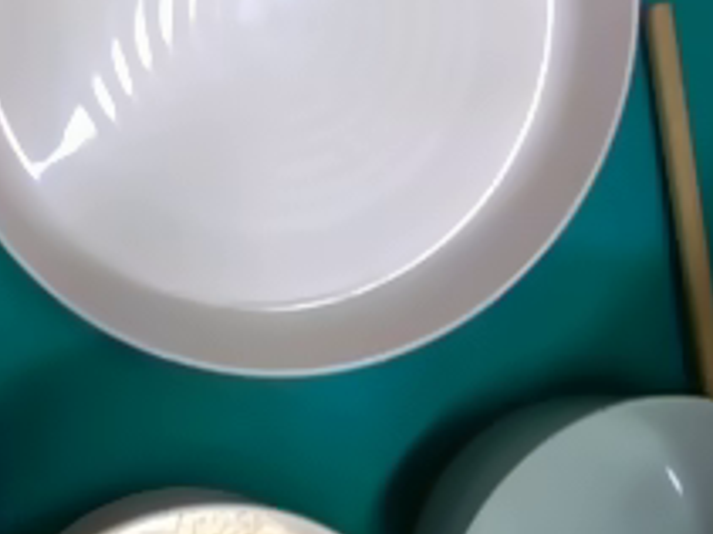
Compute the depth of the surface at (86, 231) in camera coordinates. In millimeters, please.
=> 277 mm
How far is the surface at (447, 309) from where the picture was taken, in millimeters?
=> 301 mm
I'd like the distance from the camera to the surface at (201, 275). In millimeters, please.
=> 289 mm
how far away is the surface at (451, 72) from the camera in this shot
In millimeters, please.
=> 307 mm
What's the distance from my viewpoint to the surface at (694, 414), in millimeters?
=> 311 mm
How far back from the lens is the surface at (386, 295), in millimeters?
=> 304 mm
Depth of the surface at (130, 451) from the viewer, in millimeters?
=> 295 mm
